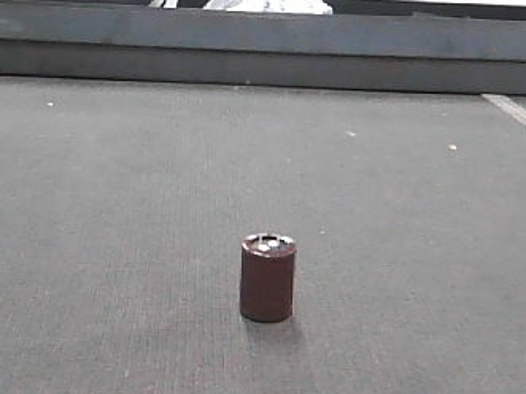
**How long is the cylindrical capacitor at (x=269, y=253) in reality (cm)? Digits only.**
4.8

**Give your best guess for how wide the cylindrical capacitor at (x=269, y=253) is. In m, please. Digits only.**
0.028

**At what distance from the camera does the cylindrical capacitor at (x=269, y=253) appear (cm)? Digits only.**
41.5

